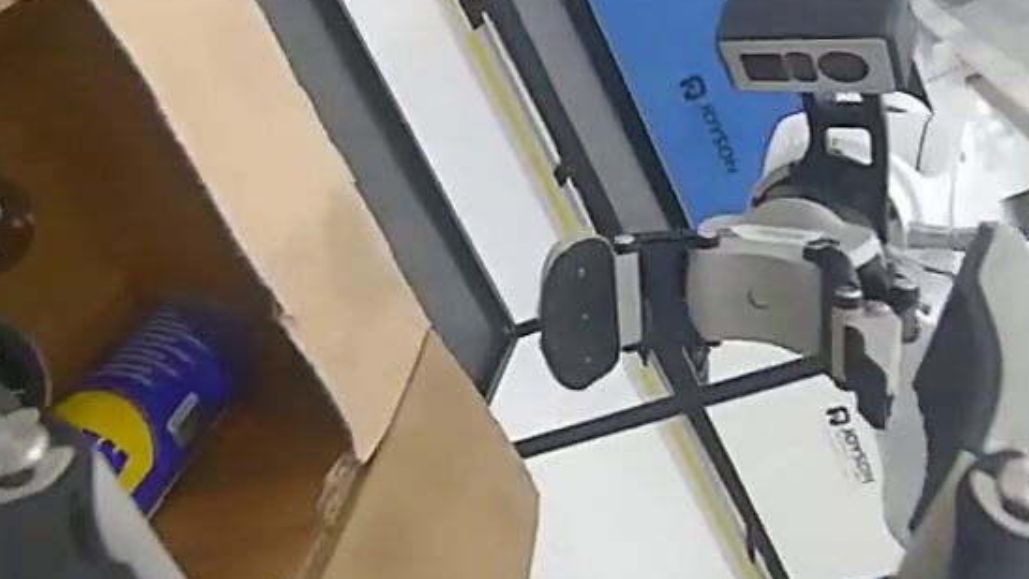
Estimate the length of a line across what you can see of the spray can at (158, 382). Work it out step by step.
Actual size ≈ 5.9 cm
Endpoints: (120, 342), (205, 431)
Size in the image = √((205 - 120)² + (431 - 342)²) = 123 px
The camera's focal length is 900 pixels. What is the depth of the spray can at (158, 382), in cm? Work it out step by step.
Depth = focal length × actual size / size in the image = 900 × 5.9 / 123 = 43.2 cm
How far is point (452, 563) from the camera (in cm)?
40.0
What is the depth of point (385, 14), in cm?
272.0
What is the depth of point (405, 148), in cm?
138.0
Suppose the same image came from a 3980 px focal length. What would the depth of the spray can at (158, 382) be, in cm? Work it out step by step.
Depth = focal length × actual size / size in the image = 3980 × 5.9 / 123 = 190.9 cm
